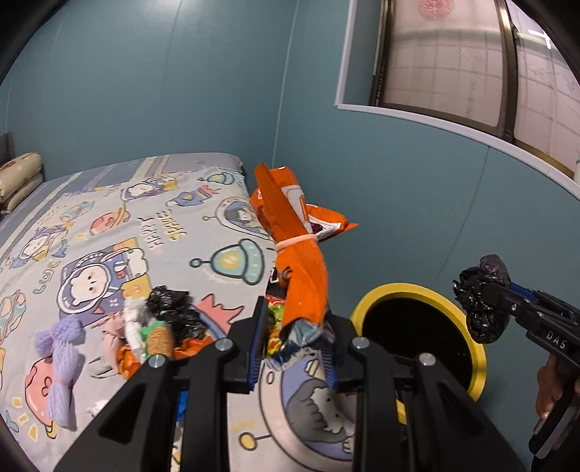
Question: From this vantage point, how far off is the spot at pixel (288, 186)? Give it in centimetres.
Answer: 13.8

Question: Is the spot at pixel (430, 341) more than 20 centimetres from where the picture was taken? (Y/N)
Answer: Y.

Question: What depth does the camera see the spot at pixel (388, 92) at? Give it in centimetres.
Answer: 71.3

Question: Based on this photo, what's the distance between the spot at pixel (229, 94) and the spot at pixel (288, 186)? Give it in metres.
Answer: 1.571

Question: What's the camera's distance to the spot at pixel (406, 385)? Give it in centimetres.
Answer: 6.0

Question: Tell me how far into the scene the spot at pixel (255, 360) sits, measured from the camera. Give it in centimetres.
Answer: 7.3

